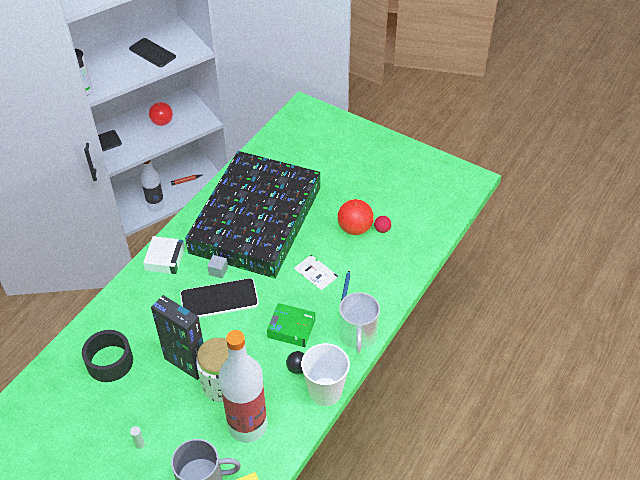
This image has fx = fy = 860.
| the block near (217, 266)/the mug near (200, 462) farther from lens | the block |
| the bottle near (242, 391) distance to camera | 1.49 meters |
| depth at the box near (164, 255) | 1.89 meters |
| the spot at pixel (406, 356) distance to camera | 2.58 meters |
